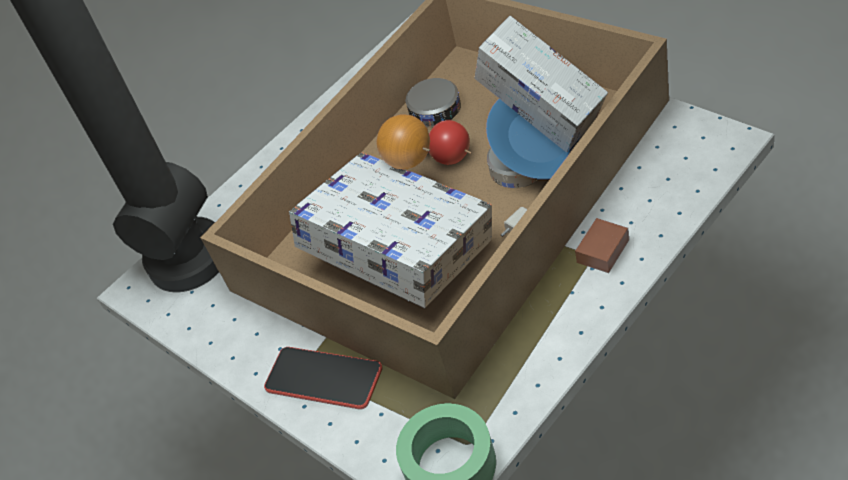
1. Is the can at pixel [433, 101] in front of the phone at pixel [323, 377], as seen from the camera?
No.
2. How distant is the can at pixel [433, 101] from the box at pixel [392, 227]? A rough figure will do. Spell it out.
Thirty-four centimetres.
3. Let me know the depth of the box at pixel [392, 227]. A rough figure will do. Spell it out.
One hundred forty-two centimetres.
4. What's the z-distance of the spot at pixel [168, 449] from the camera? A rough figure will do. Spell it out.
Two hundred twenty centimetres.
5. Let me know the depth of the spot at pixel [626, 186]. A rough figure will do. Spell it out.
One hundred fifty-four centimetres.
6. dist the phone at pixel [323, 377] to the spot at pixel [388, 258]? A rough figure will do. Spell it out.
Eighteen centimetres.
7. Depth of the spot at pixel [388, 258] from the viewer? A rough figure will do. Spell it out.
One hundred thirty-eight centimetres.
